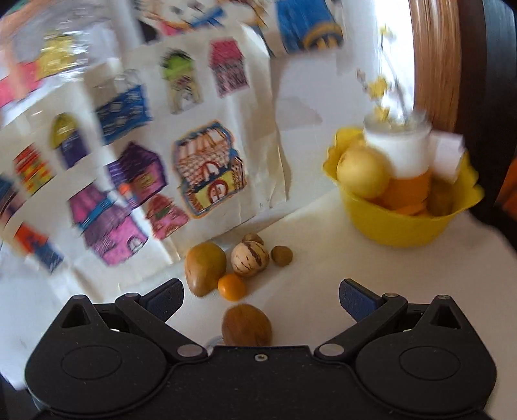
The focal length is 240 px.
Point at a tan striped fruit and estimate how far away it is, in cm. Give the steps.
Pixel: (250, 257)
Edges: (232, 267), (265, 248)
Size in pixels = √((265 − 232)² + (267 − 248)²) = 38 px
True size ≈ 4.8 cm
Distance = focal length × true size / size in pixels = 240 × 4.8 / 38 = 30.3 cm
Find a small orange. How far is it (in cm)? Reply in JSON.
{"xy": [232, 288], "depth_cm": 27.9}
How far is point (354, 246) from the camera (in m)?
0.311
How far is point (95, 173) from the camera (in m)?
0.198
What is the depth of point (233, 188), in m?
0.296
